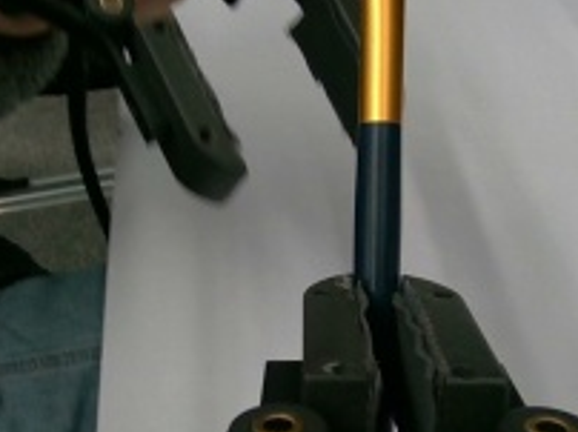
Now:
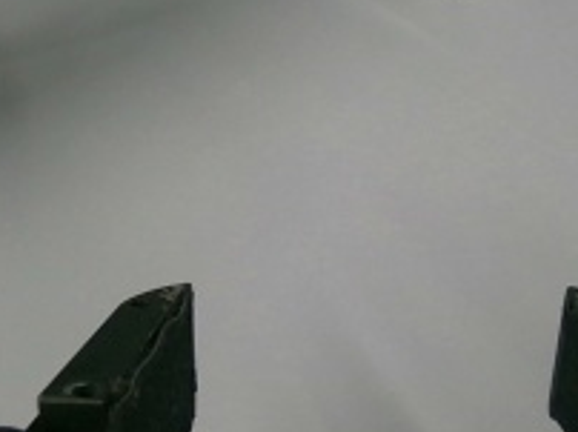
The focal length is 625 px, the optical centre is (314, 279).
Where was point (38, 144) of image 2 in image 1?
[273, 185]
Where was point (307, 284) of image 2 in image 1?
out of view
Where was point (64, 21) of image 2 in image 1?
hidden
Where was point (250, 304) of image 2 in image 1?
out of view
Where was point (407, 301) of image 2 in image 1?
out of view
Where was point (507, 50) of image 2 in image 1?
out of view
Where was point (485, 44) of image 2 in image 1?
out of view
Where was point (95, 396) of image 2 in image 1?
on the gripper
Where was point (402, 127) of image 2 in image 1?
out of view
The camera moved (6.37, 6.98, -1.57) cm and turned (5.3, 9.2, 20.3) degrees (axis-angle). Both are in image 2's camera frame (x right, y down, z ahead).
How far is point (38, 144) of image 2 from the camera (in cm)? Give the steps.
In image 1: (273, 185)
Lens distortion: small
With the camera's turn undone = (273, 185) rotated by (-5.3, -9.2, -20.3) degrees = (152, 279)
Disparity in y = 279 - 144 = 135 px
Pixels from centre = 279 - 279 = 0 px
Depth = (focal length * move down - pixels from centre * move ahead) / disparity = (625 * 6.98 - 0 * (-1.57)) / 135 = (4362.5 - 0) / 135 = 4362.5 / 135 = 32.3 cm
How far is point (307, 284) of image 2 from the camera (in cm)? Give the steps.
In image 1: out of view, so can't triangulate
Depth ≈ 22.5 cm
